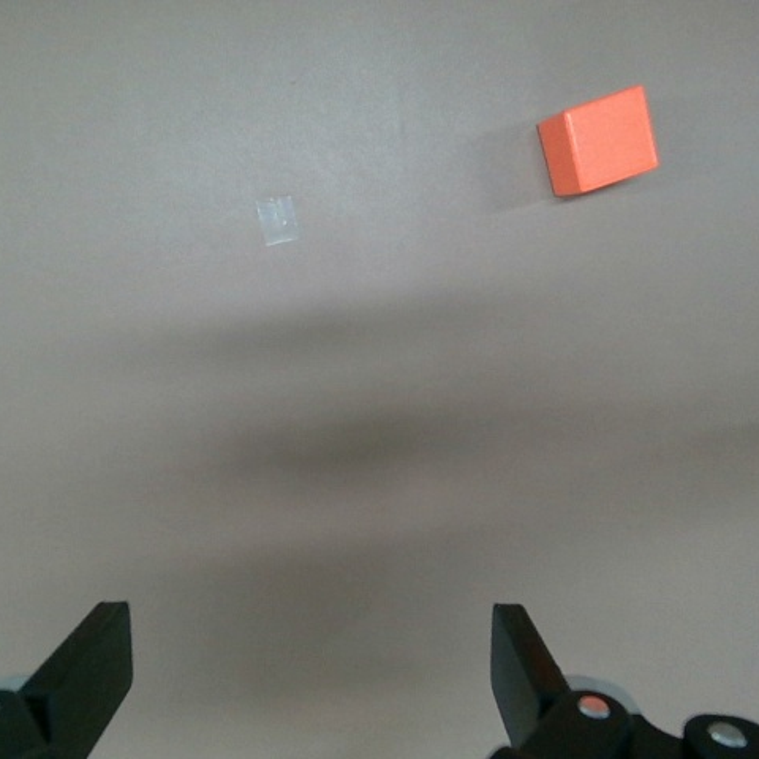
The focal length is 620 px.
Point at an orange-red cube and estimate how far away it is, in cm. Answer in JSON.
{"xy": [601, 141], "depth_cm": 36.6}
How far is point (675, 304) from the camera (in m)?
0.441
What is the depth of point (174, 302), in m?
0.427
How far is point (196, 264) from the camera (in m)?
0.421
